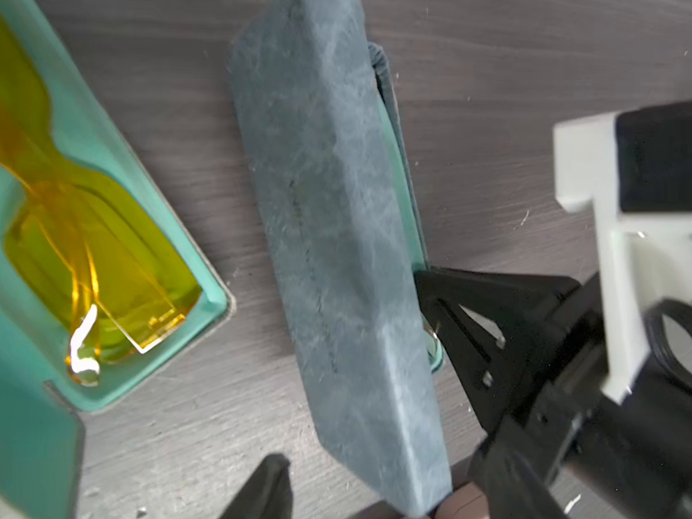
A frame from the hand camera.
distance from the point at (646, 500) to the point at (319, 37)?
(A) 16.8 cm (B) 8.5 cm (C) 2.2 cm (D) 4.3 cm
Answer: A
depth from camera for the point at (205, 80)
(A) 18.5 cm (B) 9.1 cm
Answer: A
What's the distance to the point at (319, 37) from the camera position?
(A) 11.7 cm (B) 1.3 cm (C) 5.5 cm (D) 2.6 cm
Answer: A
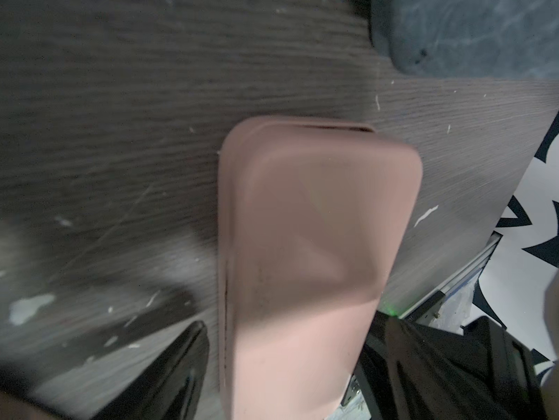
distance from the point at (486, 275) to the point at (191, 161)?
(A) 128.2 cm (B) 62.8 cm (C) 30.7 cm
Answer: B
depth from camera for the point at (510, 267)
(A) 67.0 cm (B) 43.5 cm (C) 28.2 cm
Answer: B
What's the distance to the point at (486, 275) from the camera position?
(A) 47.4 cm (B) 25.9 cm
Answer: A
